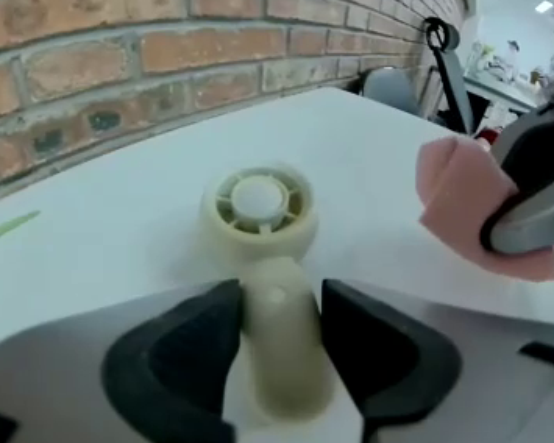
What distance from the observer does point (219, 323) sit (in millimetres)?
86

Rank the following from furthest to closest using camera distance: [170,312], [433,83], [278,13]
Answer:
[433,83] → [278,13] → [170,312]

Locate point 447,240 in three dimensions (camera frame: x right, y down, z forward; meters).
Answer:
(0.093, 0.014, 0.115)

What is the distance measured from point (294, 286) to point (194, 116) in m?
0.26

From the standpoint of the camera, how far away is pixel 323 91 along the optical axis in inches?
16.65

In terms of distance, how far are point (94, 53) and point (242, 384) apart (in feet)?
0.93

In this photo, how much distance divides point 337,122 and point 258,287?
0.953 ft

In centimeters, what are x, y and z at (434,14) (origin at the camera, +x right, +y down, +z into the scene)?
(82.5, -100.2, 75.6)

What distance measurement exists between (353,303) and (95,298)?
143 mm

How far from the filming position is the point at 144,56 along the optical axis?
185 mm

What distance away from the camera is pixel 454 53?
2.637 ft

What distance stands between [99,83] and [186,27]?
114mm

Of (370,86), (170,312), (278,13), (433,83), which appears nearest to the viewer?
(170,312)

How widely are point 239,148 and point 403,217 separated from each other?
0.586 feet

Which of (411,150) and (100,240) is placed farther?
(411,150)

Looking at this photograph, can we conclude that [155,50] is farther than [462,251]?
Yes

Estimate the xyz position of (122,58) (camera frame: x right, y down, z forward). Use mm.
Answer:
(-157, -154, 171)

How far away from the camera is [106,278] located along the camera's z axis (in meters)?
0.13

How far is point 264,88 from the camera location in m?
0.33

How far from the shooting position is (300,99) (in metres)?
0.38

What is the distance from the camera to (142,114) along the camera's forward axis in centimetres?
22.5

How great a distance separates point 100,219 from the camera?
16.3 centimetres
